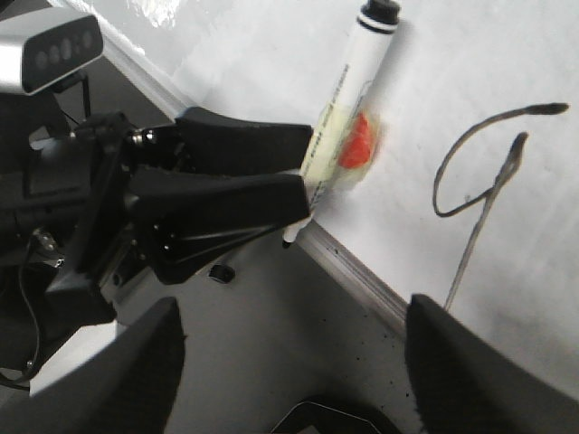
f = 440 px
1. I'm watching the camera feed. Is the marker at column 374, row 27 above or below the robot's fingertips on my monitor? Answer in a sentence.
In the image, the marker at column 374, row 27 is above the robot's fingertips.
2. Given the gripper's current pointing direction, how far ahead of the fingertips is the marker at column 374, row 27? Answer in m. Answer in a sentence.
Moving straight along its axis, the tool tip reaches the level of the marker at column 374, row 27 after 0.080 metres.
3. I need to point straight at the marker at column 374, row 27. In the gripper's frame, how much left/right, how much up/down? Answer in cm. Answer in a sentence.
The alignment correction needed for the marker at column 374, row 27 in the end effector's frame is 3.1 centimetres to the right and 7.5 centimetres up.
